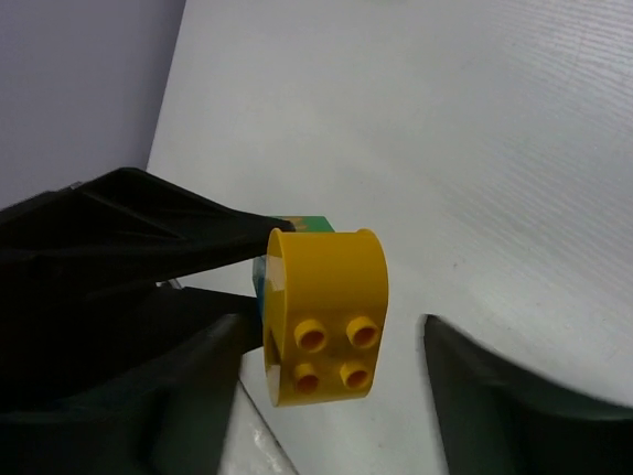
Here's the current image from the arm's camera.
From the end effector fingertips to the yellow brick located at (324,320) it is 0.03 metres.
